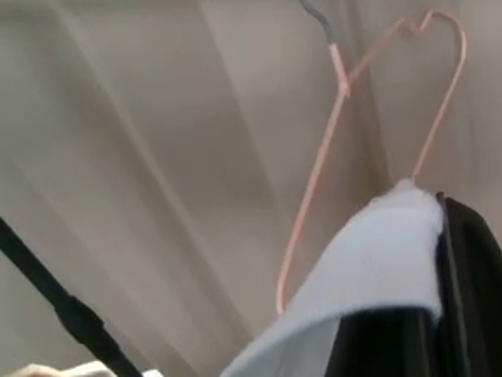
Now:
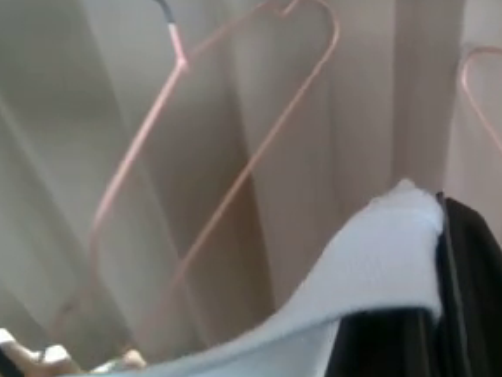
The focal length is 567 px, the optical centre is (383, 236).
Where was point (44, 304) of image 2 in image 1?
[193, 346]
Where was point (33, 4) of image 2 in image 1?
[176, 59]
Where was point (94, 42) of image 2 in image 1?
[234, 87]
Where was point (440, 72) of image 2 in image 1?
out of view
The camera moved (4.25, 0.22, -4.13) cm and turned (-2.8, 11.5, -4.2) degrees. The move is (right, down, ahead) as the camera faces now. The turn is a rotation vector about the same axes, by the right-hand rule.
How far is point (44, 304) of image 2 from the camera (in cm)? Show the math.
Same point in image 1: (193, 346)
Lens distortion: small
Without the rotation = (193, 346) rotated by (2.8, -11.5, 4.2) degrees = (50, 307)
Shift in x = 50 - 44 = 6 px, too small to triangulate
Depth ~ 115.4 cm
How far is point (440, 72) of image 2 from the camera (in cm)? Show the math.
Same point in image 1: out of view, so can't triangulate
Depth ~ 56.5 cm
